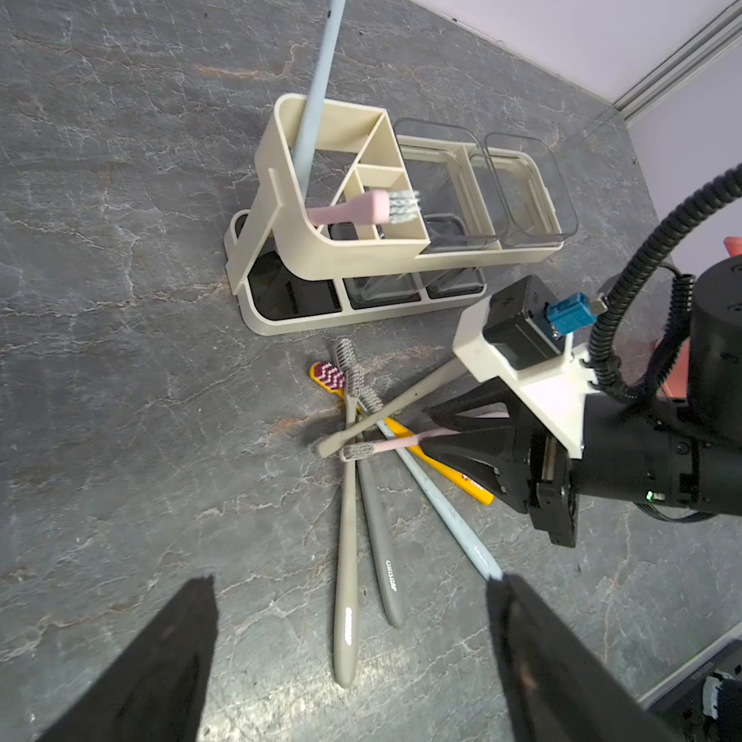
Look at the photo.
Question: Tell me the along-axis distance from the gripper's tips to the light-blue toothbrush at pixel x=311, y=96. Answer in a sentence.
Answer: Measured along the approach axis, the fingertips are short of the light-blue toothbrush at pixel x=311, y=96 by 17.9 cm.

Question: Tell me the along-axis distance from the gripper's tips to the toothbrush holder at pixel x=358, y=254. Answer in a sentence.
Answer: Measured along the approach axis, the fingertips are short of the toothbrush holder at pixel x=358, y=254 by 15.1 cm.

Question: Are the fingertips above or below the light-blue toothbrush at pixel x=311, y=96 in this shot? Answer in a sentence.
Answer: The fingertips appear below the light-blue toothbrush at pixel x=311, y=96 in the shot.

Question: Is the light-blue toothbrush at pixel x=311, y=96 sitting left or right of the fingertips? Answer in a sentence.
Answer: The lateral correction needed for the light-blue toothbrush at pixel x=311, y=96 is to the left.

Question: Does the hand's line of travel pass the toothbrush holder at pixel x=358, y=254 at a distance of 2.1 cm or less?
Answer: No

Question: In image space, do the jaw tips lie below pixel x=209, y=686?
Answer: No.

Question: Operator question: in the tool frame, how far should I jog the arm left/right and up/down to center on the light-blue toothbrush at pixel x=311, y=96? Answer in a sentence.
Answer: Aligning the claw with the light-blue toothbrush at pixel x=311, y=96 in the gripper's own frame takes 1.7 cm left and 10.6 cm up.

